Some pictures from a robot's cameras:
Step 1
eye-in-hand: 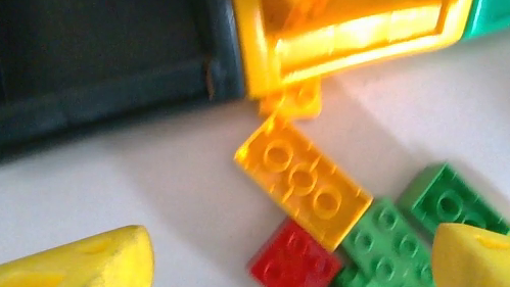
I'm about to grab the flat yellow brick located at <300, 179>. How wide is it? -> 3.2cm
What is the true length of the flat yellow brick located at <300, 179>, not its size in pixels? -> 6.4cm
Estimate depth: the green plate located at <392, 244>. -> 19.2cm
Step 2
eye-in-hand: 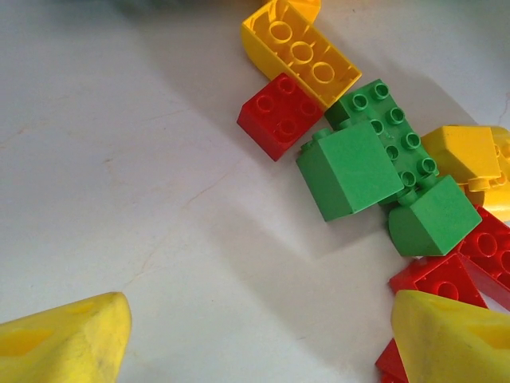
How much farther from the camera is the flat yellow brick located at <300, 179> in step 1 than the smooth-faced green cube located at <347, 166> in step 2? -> 4.5cm
